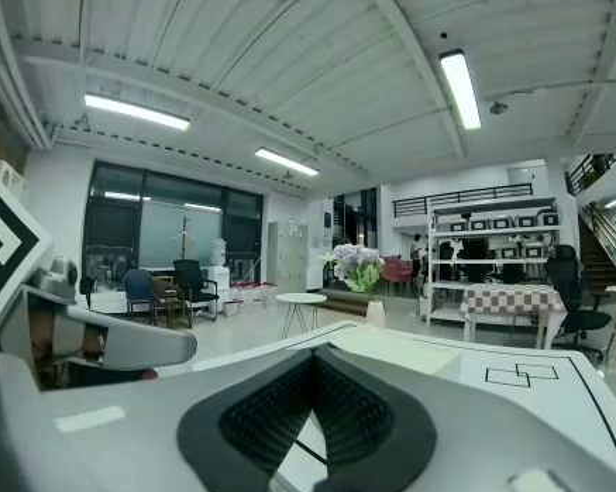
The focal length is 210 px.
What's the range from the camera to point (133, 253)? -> 9.4 ft.
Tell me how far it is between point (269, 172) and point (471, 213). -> 11.7 ft.
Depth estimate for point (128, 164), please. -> 9.2 ft.
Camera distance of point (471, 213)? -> 8.3 ft.
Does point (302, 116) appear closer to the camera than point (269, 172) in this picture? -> Yep.
